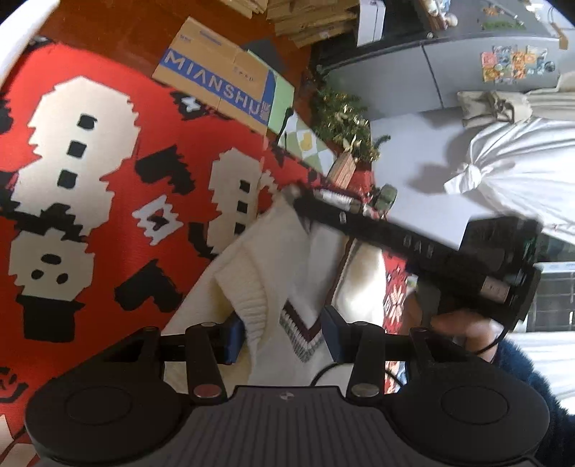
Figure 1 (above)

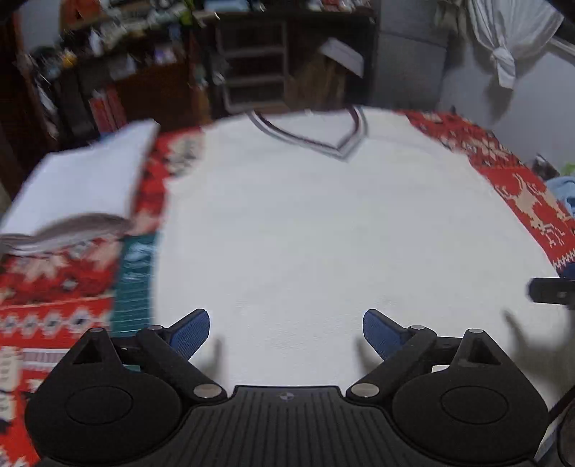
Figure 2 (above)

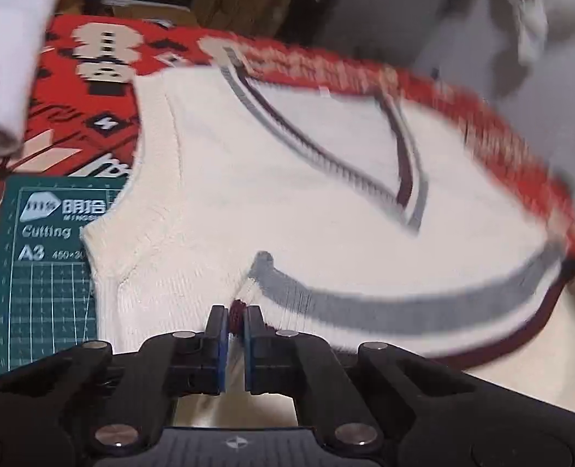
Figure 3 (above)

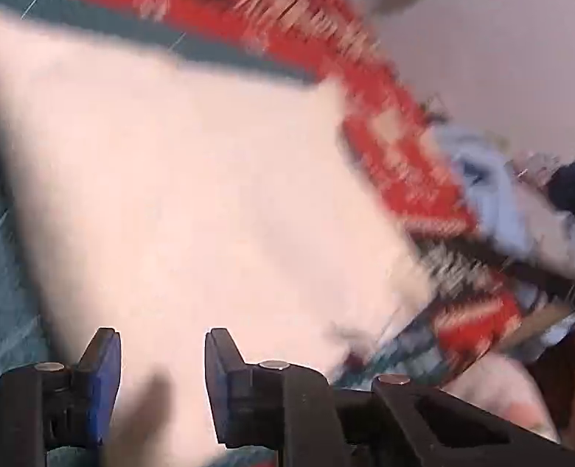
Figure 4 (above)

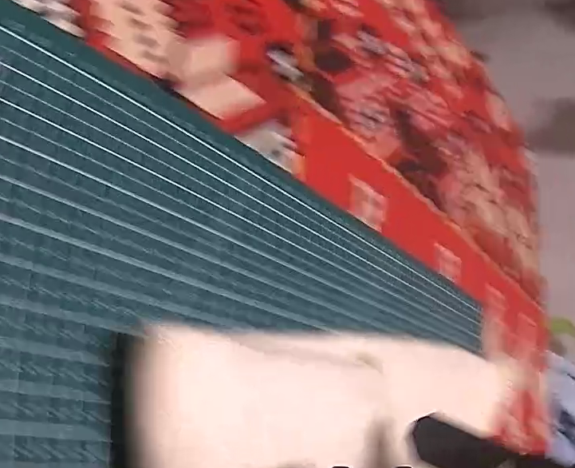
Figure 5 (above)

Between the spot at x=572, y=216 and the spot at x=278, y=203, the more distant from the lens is the spot at x=572, y=216.
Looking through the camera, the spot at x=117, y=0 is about 0.19 meters away.
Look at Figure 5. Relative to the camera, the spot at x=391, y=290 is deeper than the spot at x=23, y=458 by 0.19 meters.
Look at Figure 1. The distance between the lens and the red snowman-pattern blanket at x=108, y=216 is 0.12 meters.
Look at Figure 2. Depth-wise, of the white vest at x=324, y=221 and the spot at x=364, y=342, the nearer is the spot at x=364, y=342.
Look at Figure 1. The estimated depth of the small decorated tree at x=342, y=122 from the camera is 1.27 meters.
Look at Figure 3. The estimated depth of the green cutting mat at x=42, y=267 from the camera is 0.17 meters.
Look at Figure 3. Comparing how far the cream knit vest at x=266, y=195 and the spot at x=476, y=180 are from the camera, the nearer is the cream knit vest at x=266, y=195.
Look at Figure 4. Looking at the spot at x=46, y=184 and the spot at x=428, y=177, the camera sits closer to the spot at x=46, y=184.
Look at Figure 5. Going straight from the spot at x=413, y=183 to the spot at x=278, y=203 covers 0.16 meters.
